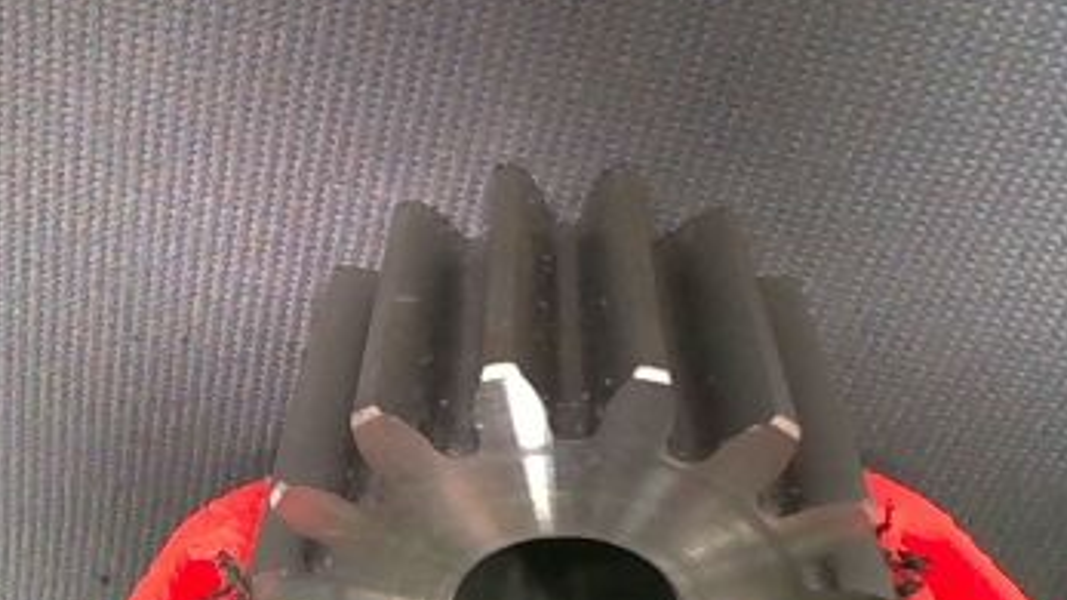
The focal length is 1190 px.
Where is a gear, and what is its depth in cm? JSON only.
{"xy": [634, 358], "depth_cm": 6.9}
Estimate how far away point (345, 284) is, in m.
0.087
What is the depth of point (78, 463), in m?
0.105
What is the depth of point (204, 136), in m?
0.088
